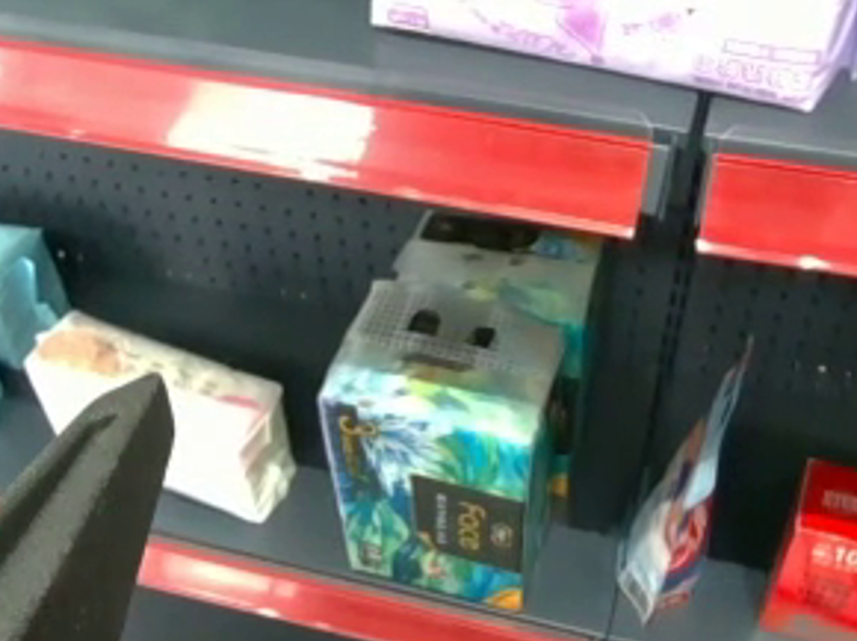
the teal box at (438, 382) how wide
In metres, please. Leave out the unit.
0.134

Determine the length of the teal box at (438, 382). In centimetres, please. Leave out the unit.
20.7

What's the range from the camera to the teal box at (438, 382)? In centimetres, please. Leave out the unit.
56.8

